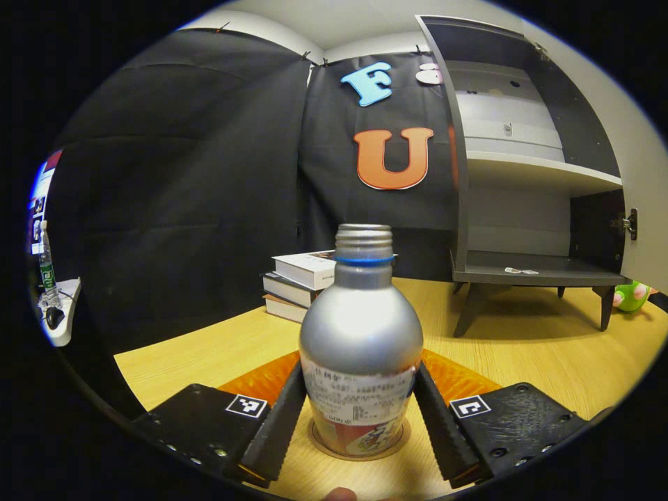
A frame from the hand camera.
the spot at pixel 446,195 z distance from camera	0.603m
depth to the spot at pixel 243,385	0.086m
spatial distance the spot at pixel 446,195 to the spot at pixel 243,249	0.705m
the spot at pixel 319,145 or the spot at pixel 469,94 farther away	The spot at pixel 319,145
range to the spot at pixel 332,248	0.847m
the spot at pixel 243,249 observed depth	0.745m
